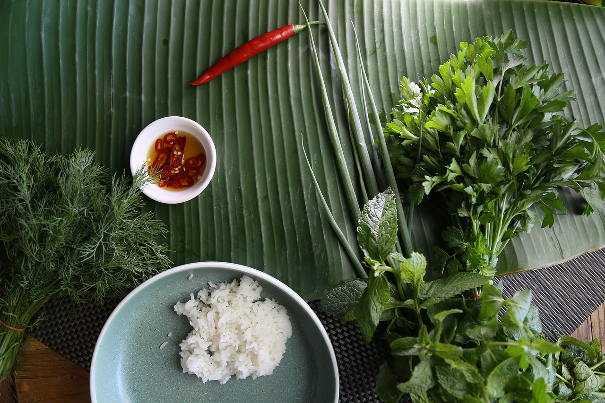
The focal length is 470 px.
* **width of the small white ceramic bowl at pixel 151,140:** 2.9 in.
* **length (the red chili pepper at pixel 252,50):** 5.0 in.
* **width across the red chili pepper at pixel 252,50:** 0.5 in.
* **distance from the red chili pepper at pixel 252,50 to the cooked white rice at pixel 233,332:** 9.7 in.
